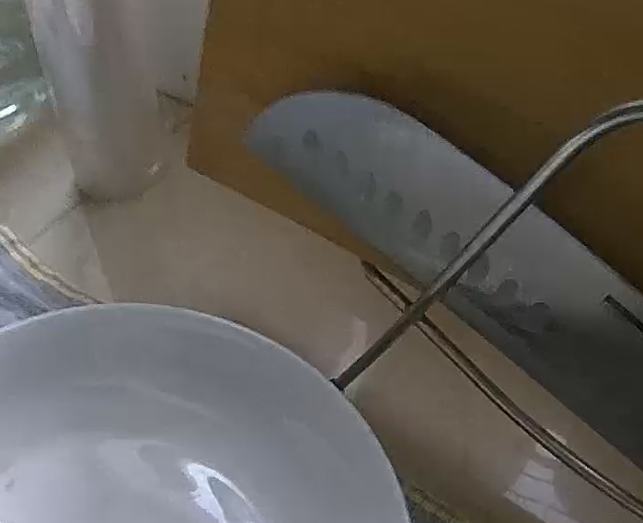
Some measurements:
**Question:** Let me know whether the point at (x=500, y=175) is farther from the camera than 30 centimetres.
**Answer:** No.

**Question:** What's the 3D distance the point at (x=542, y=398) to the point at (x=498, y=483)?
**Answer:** Roughly 3.9 centimetres.

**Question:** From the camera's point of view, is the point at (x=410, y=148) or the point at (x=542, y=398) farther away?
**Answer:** The point at (x=542, y=398).

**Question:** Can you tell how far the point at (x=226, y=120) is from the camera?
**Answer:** Roughly 21.8 centimetres.

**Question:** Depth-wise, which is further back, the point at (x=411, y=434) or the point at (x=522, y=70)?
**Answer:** The point at (x=411, y=434).

